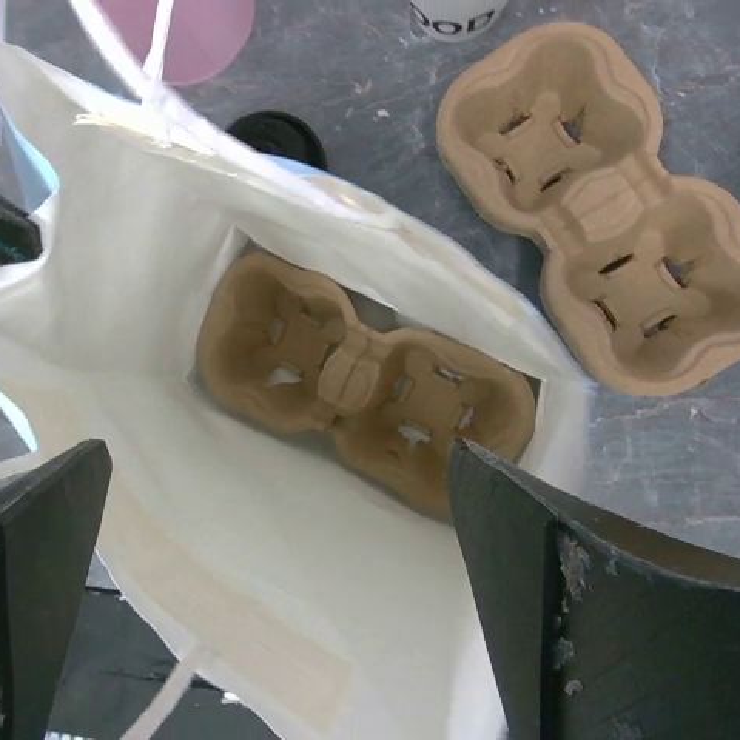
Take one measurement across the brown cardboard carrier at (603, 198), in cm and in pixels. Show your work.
True span: about 21.3 cm
Edge pixels: (501, 49), (720, 369)
Span in the image = sqrt((720 - 501)^2 + (369 - 49)^2) = 388 px
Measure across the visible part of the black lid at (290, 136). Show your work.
True span: about 6.6 cm
Edge pixels: (234, 121), (323, 146)
Span in the image = sqrt((323 - 234)^2 + (146 - 121)^2) = 92 px
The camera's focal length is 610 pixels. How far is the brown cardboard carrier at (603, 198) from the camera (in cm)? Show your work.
Distance from the camera = focal length * true span / span in the image = 610 * 21.3 / 388 = 33.5 cm
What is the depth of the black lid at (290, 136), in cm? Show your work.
Distance from the camera = focal length * true span / span in the image = 610 * 6.6 / 92 = 43.8 cm
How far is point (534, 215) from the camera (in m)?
0.338
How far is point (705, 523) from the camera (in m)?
0.365
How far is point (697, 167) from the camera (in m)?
0.367
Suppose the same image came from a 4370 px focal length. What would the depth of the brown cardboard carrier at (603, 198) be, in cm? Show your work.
Distance from the camera = focal length * true span / span in the image = 4370 * 21.3 / 388 = 239.9 cm
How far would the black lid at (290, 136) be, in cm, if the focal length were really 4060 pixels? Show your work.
Distance from the camera = focal length * true span / span in the image = 4060 * 6.6 / 92 = 291.3 cm
